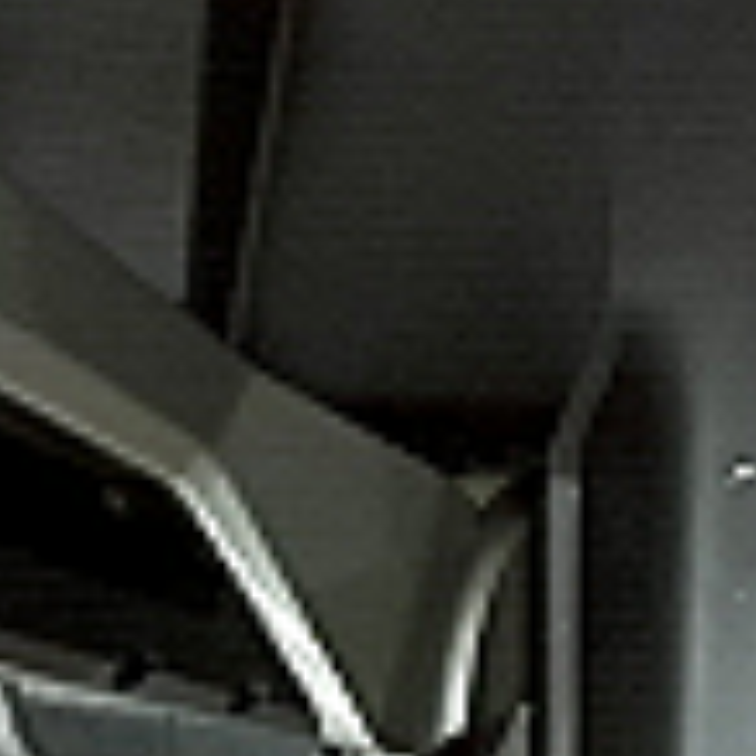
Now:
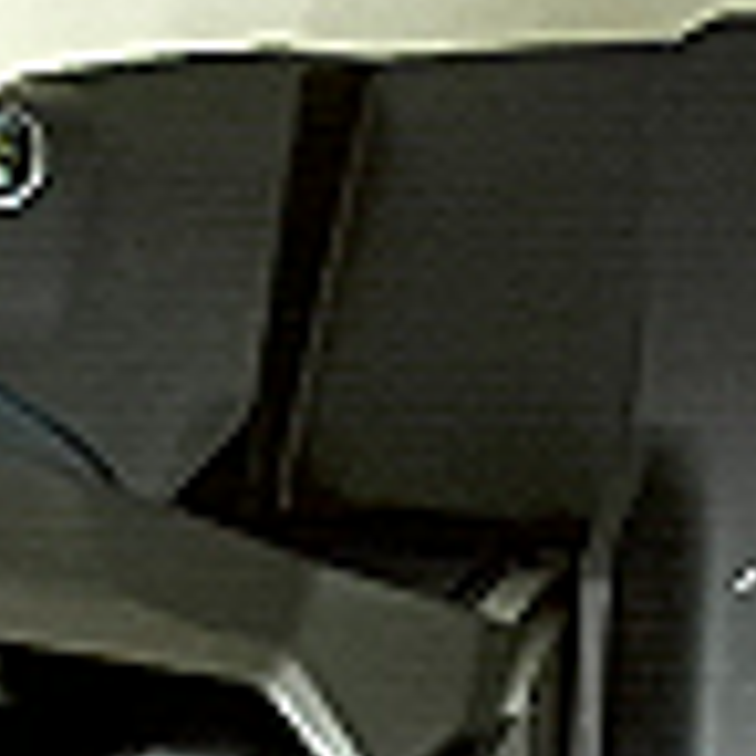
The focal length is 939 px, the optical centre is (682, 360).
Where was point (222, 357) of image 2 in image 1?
[147, 249]
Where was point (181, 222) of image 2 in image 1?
[90, 98]
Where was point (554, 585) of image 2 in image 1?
[520, 481]
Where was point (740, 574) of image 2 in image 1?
[730, 469]
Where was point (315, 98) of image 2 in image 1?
out of view
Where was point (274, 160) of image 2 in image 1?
[186, 19]
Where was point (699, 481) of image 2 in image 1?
[681, 365]
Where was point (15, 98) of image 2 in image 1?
out of view
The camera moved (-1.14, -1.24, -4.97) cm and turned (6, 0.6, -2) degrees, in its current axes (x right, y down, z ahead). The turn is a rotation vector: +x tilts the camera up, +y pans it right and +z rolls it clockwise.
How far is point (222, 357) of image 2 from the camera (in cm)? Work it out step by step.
In image 1: (147, 249)
Lens distortion: small
With the camera's turn undone = (147, 249) rotated by (-6, -0.6, 2) degrees = (141, 329)
Parallax in x = 141 - 222 = -81 px
Pixels from centre = 141 - 682 = -541 px
Depth = (focal length * move right - pixels from centre * move ahead) / parallax = (939 * (-1.14) - (-541) * (-4.97)) / (-81) = (-1070.46 - 2688.77) / (-81) = -3759.23 / (-81) = 46.4 cm
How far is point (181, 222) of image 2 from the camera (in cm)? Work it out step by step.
In image 1: (90, 98)
Lens distortion: small
With the camera's turn undone = (90, 98) rotated by (-6, -0.6, 2) degrees = (98, 180)
Parallax in x = 98 - 181 = -83 px
Pixels from centre = 98 - 682 = -584 px
Depth = (focal length * move right - pixels from centre * move ahead) / parallax = (939 * (-1.14) - (-584) * (-4.97)) / (-83) = (-1070.46 - 2902.48) / (-83) = -3972.94 / (-83) = 47.9 cm
